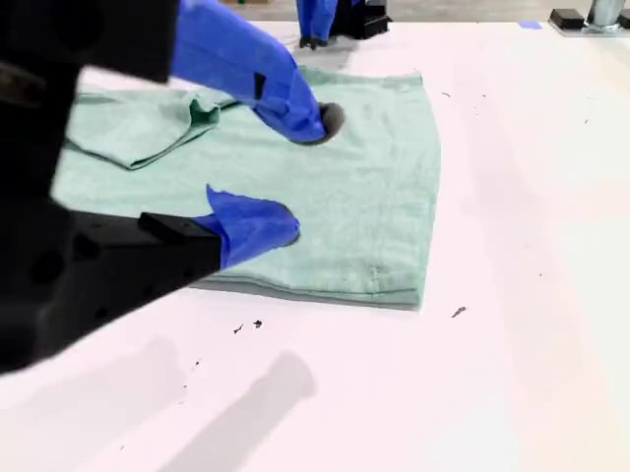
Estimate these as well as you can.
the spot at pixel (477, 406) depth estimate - 0.11 meters.
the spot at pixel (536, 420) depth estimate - 0.11 meters.
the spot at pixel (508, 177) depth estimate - 0.20 meters.
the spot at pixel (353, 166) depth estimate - 0.21 meters.
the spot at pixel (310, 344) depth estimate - 0.13 meters.
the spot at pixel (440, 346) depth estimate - 0.13 meters.
